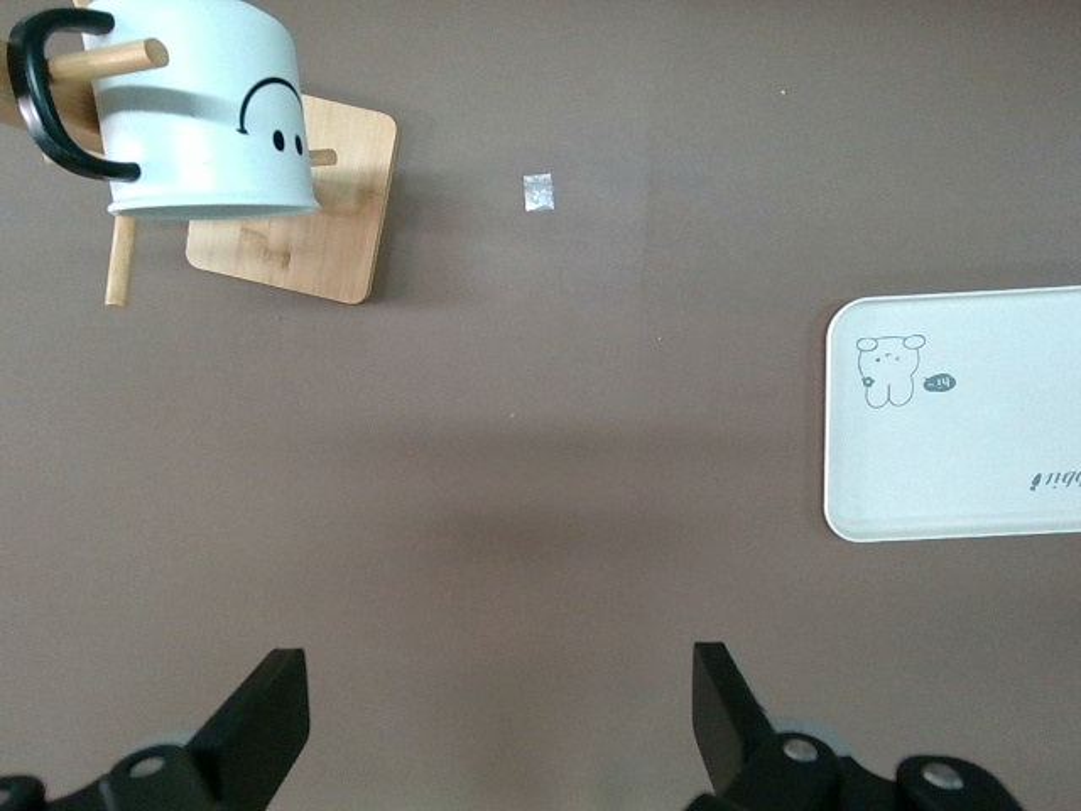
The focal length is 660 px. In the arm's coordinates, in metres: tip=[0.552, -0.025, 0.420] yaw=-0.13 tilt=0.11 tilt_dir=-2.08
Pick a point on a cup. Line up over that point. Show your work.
Cup: at (205, 139)
Spot straight below the gripper: (553, 391)
Gap right in the picture ≈ -0.141 m
Gap up in the picture ≈ 0.158 m
Picture right, in the arm's axes = (cos(yaw), sin(yaw)) = (cos(-0.13), sin(-0.13)) = (0.992, -0.130)
Picture up, in the arm's axes = (-sin(yaw), cos(yaw)) = (0.130, 0.992)
Move = gap right * picture right + gap up * picture up = -0.141 * (0.992, -0.130) + 0.158 * (0.130, 0.992) = (-0.119, 0.175) m
Goal = tip + move = (0.552, -0.025) + (-0.119, 0.175) = (0.433, 0.150) m
Length of the move = sqrt((-0.119)^2 + 0.175^2) = 0.212 m
Lined up to begin with (within 0.02 m)? 0.212 >= 0.02, so no
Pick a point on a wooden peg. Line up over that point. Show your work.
Wooden peg: at (119, 288)
Spot straight below the gripper: (553, 391)
Gap right in the picture ≈ -0.213 m
Gap up in the picture ≈ 0.096 m
Picture right, in the arm's axes = (cos(yaw), sin(yaw)) = (cos(-0.13), sin(-0.13)) = (0.992, -0.130)
Picture up, in the arm's axes = (-sin(yaw), cos(yaw)) = (0.130, 0.992)
Move = gap right * picture right + gap up * picture up = -0.213 * (0.992, -0.130) + 0.096 * (0.130, 0.992) = (-0.199, 0.123) m
Goal = tip + move = (0.552, -0.025) + (-0.199, 0.123) = (0.353, 0.098) m
Length of the move = sqrt((-0.199)^2 + 0.123^2) = 0.234 m
Lined up to begin with (within 0.02 m)? 0.234 >= 0.02, so no
